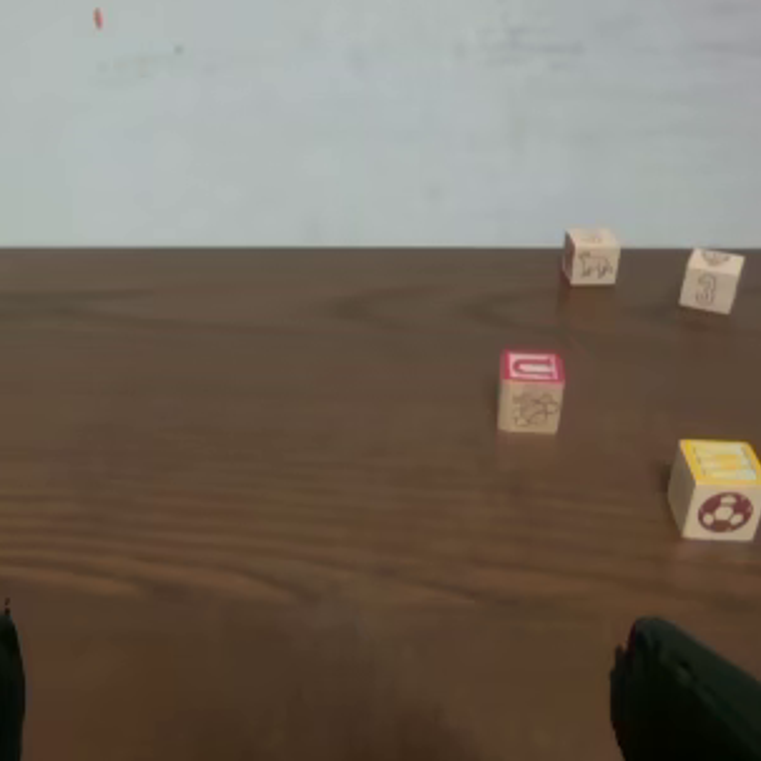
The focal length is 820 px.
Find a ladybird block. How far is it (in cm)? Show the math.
Location: (719, 491)
Edge pixels: (716, 537), (722, 442)
Size in the image = √((722 − 716)² + (537 − 442)²) = 95 px
Physical size ≈ 4.0 cm
Distance = focal length × physical size ÷ size in the image = 820 × 4.0 ÷ 95 = 34.5 cm
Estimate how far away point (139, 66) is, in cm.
56.3
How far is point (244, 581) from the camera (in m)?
0.334
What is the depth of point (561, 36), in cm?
52.9
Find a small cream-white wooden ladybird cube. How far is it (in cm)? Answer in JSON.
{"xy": [712, 267], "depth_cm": 49.6}
